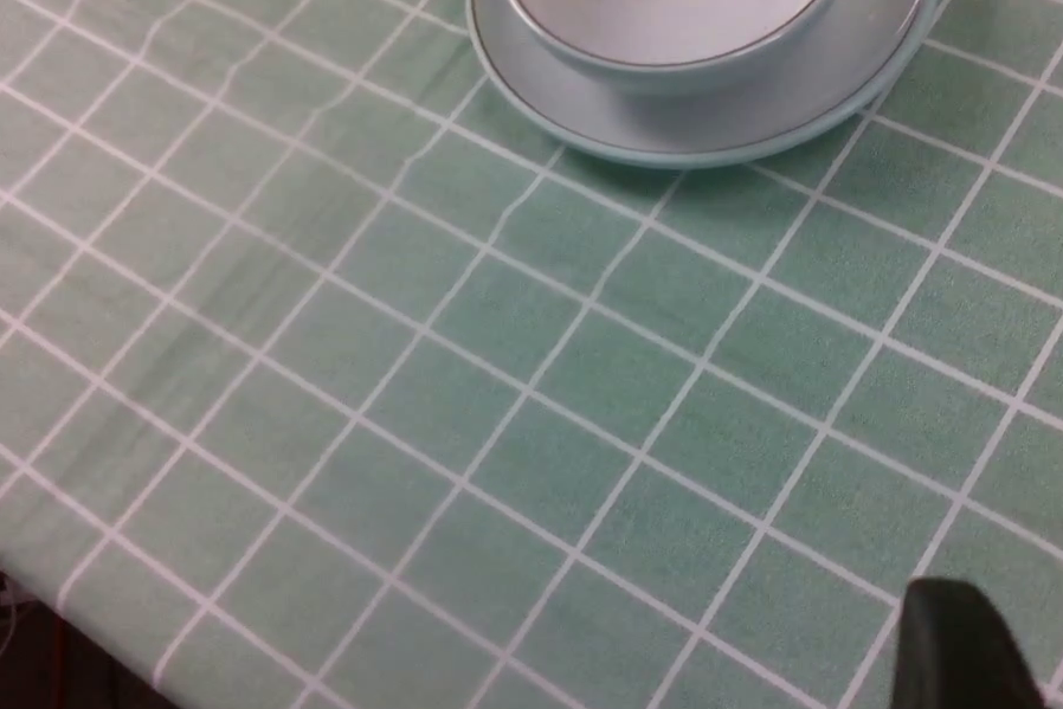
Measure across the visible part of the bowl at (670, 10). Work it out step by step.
Actual size: about 10.8 cm
Opposite edges: (516, 13), (822, 13)
Size in the image = 822 - 516 = 306 px
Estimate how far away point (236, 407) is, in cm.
39.1
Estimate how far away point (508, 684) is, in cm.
34.0
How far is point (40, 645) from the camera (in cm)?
107.8
